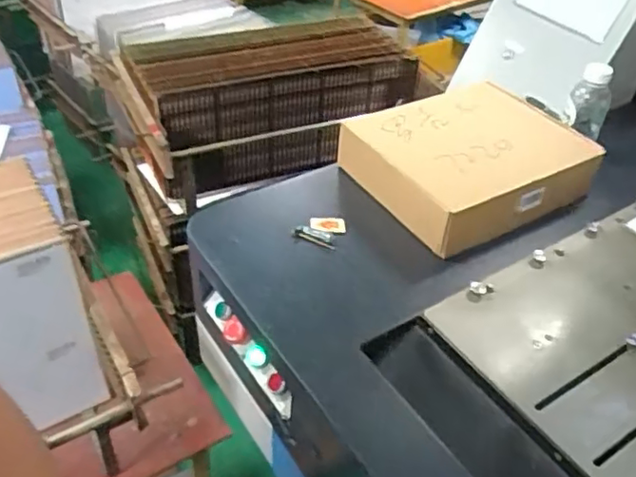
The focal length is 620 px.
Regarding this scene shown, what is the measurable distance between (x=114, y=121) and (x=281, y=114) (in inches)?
37.60

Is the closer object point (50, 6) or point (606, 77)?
point (606, 77)

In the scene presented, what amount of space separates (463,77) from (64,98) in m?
1.627

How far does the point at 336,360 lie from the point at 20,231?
0.437 metres

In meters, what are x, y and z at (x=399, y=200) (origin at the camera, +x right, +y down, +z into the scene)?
(0.123, -0.058, 0.942)

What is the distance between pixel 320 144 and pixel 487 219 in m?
0.664

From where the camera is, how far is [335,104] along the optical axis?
4.736 feet

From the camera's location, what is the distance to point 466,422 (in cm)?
71.6

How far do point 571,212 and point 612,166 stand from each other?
0.231 meters

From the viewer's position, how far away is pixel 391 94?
4.809 feet

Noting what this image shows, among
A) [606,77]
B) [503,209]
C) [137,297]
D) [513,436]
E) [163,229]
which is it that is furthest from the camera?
[163,229]

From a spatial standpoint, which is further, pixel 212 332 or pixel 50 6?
pixel 50 6

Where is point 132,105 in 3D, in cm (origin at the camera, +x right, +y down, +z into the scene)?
(-39.8, -28.5, 133.9)

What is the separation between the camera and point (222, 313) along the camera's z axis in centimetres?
91.1

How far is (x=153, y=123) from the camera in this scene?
1.247 meters

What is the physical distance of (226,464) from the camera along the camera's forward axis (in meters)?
1.489

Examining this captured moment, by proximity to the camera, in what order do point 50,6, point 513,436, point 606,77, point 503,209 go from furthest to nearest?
1. point 50,6
2. point 606,77
3. point 503,209
4. point 513,436

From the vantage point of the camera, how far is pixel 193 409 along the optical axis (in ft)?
3.375

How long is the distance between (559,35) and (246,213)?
2.438 ft

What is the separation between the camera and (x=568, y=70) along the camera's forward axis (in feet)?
4.114

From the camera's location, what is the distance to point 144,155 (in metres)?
1.524

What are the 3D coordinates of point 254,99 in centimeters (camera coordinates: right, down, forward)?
(-14.0, -30.6, 137.1)

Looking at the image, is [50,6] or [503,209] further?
[50,6]
